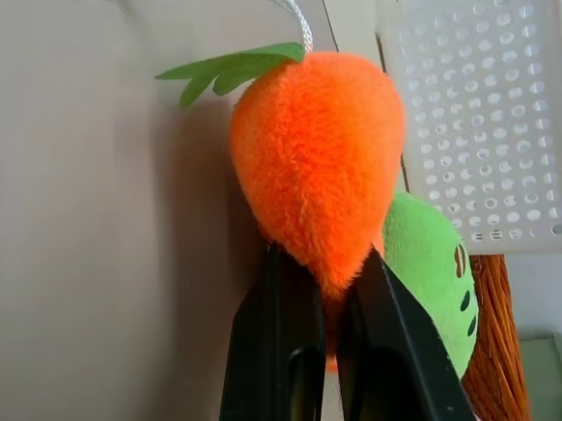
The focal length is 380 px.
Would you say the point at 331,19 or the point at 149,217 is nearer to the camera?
the point at 149,217

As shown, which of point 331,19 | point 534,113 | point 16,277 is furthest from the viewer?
point 534,113

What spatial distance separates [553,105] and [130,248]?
0.343 meters

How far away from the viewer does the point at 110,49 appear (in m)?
0.082

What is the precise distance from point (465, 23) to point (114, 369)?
0.360 metres

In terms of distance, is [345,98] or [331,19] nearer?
[345,98]

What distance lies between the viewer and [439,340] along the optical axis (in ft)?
0.210

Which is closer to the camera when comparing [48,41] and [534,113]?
[48,41]

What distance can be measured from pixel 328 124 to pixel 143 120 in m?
0.043

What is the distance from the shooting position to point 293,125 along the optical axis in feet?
0.232

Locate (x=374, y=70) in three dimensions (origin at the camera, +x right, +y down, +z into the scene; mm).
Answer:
(19, -29, 78)

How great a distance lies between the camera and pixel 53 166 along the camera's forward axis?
2.71 inches

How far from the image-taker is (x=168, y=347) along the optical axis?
0.079m

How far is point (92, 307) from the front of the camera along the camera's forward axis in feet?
0.228

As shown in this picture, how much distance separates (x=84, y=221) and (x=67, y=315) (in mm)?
17

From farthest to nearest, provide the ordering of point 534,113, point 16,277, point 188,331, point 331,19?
point 534,113
point 331,19
point 188,331
point 16,277

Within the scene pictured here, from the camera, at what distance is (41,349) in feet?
0.209

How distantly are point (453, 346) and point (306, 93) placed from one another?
0.124 meters

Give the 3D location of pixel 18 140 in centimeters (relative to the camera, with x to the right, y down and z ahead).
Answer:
(-4.6, -1.2, 6.5)

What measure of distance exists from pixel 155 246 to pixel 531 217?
1.111 ft

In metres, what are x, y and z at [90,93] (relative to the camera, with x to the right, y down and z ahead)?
(-0.039, -0.024, 0.077)

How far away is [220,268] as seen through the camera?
0.315 ft

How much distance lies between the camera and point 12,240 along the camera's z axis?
62 millimetres
